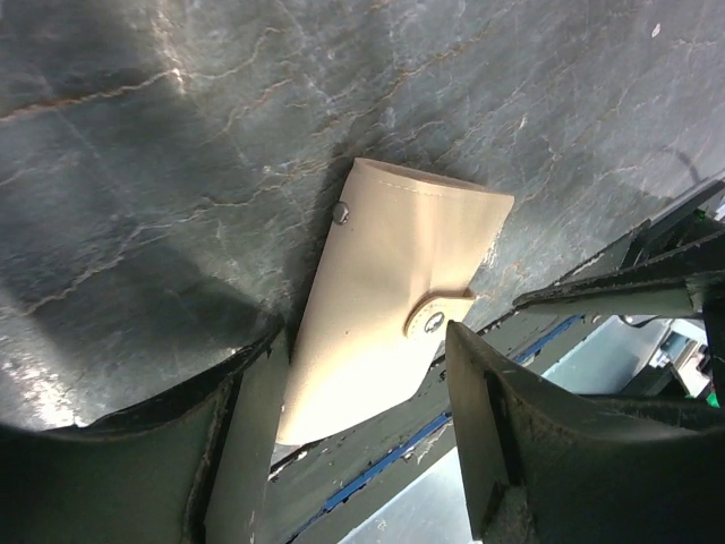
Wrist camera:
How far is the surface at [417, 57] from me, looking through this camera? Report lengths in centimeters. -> 12.8 centimeters
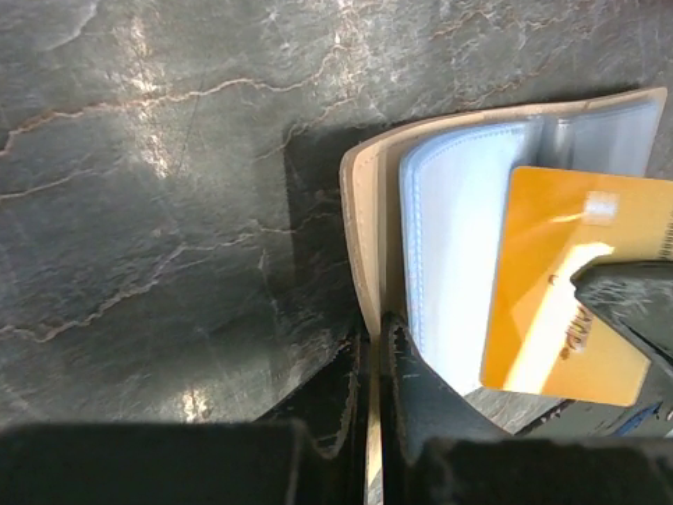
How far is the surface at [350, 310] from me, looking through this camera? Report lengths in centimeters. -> 14.9 centimeters
